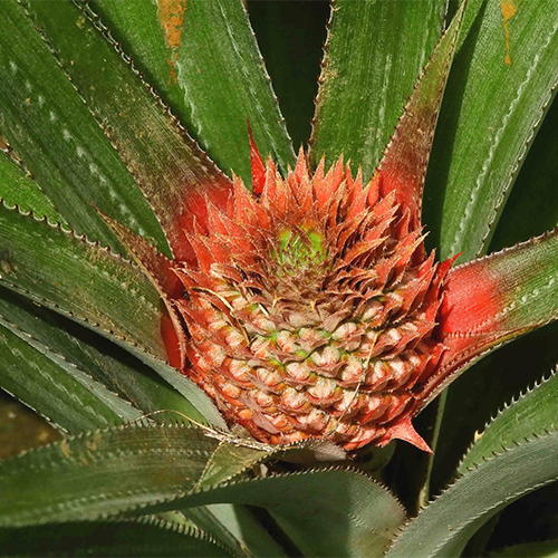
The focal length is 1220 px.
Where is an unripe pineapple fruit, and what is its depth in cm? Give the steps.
Pixel: (310, 308)
Endpoints: (252, 143), (368, 442)
Span in the image = √((368 - 252)² + (442 - 143)²) = 321 px
Physical span ≈ 10.5 cm
Distance from the camera = focal length · physical span / span in the image = 1220 · 10.5 / 321 = 39.9 cm
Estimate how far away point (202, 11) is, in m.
0.47
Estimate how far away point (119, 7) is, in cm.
46.6
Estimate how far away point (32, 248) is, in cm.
39.2
